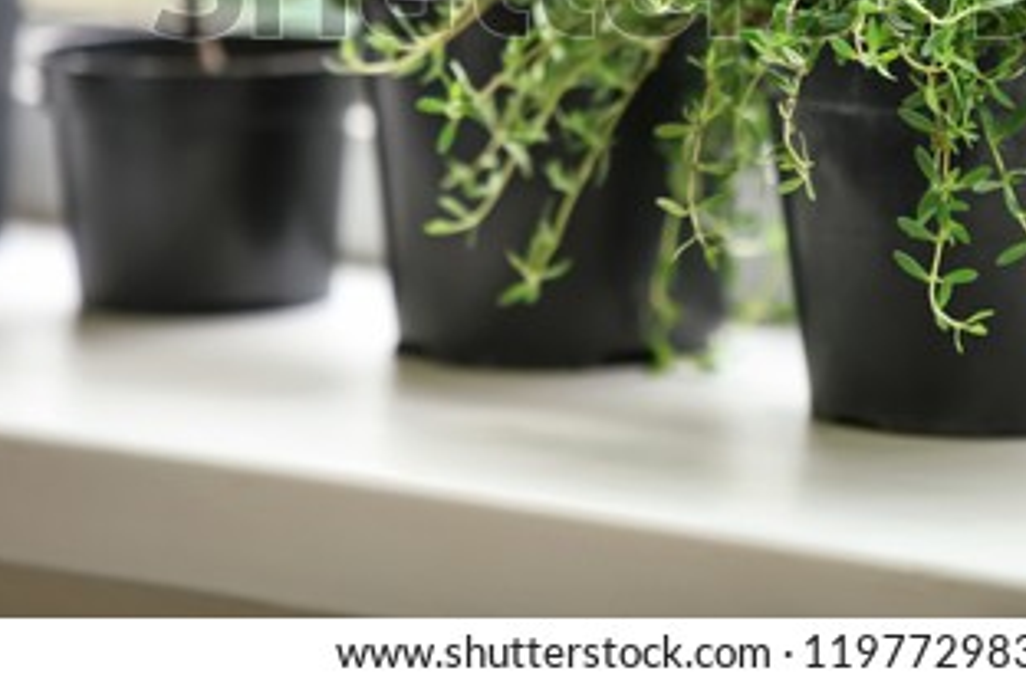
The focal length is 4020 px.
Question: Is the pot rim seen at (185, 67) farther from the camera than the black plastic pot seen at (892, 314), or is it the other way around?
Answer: The pot rim sits farther back.

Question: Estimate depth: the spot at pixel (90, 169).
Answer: Roughly 4.5 feet from the viewpoint.

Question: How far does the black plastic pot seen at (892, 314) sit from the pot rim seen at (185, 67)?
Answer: 1.1 feet

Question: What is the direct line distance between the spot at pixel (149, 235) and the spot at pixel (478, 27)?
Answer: approx 0.6 feet

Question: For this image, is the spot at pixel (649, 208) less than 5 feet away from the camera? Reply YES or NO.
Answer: YES

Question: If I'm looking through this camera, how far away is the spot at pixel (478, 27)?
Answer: Looks like 4.1 feet.

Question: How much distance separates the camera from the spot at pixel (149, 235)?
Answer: Approximately 4.5 feet.

